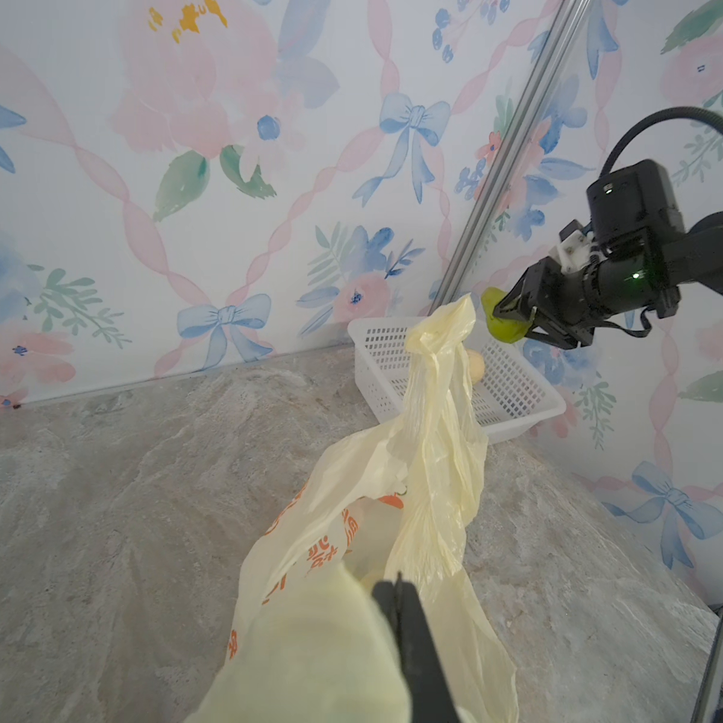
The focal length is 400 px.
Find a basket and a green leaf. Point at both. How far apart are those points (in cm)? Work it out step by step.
Basket: at (518, 400), depth: about 79.7 cm
Green leaf: at (184, 179), depth: about 47.8 cm
Offset in the image plane: about 56.1 cm
Depth offset = 79.7 - 47.8 = 31.9 cm
Distance = sqrt(offset in the image plane^2 + depth offset^2) = sqrt(56.1^2 + 31.9^2) = 64.5 cm
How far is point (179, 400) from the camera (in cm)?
56.5
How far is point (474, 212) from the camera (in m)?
0.844
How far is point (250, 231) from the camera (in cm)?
57.0
